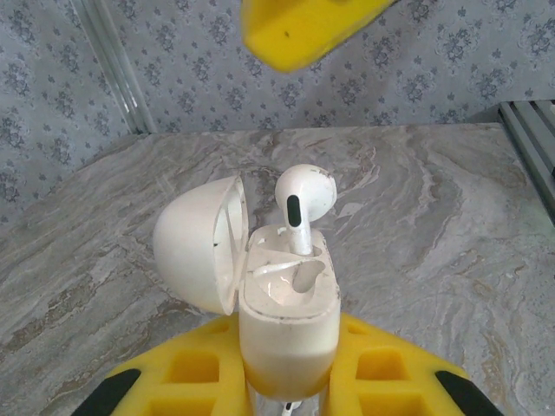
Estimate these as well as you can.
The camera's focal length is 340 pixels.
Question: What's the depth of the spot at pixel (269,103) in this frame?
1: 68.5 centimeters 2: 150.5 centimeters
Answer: 1: 68.5 centimeters

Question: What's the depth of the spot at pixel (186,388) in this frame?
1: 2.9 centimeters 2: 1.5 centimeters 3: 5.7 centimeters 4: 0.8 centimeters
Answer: 3: 5.7 centimeters

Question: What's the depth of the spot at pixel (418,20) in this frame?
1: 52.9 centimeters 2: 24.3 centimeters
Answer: 1: 52.9 centimeters

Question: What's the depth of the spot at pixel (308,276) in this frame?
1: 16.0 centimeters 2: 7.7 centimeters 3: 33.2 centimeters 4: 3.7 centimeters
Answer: 2: 7.7 centimeters

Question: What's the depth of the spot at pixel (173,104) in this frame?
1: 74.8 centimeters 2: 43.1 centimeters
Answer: 1: 74.8 centimeters

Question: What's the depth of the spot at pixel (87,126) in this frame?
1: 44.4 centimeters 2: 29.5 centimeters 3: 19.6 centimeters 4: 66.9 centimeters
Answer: 4: 66.9 centimeters

